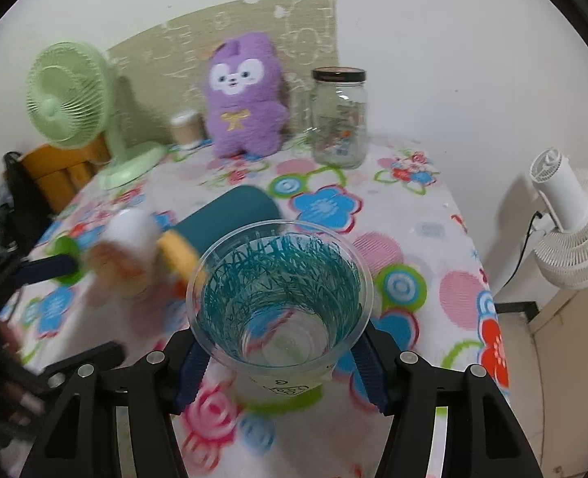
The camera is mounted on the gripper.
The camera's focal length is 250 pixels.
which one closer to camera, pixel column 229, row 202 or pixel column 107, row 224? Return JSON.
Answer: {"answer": "pixel column 229, row 202"}
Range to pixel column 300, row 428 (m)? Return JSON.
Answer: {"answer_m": 0.132}
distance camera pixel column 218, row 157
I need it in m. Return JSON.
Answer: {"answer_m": 0.412}
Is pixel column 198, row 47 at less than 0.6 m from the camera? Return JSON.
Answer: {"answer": true}
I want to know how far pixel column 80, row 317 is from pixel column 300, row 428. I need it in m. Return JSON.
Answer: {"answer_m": 0.255}
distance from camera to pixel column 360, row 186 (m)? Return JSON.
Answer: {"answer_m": 0.318}
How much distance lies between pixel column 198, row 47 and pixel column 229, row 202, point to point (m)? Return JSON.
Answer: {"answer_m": 0.379}
